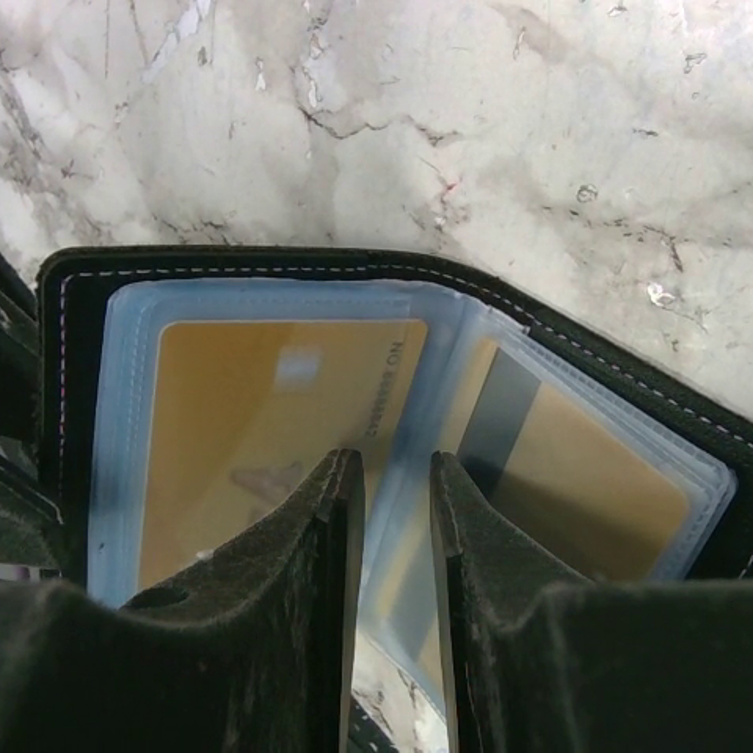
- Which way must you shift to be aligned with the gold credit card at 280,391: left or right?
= left
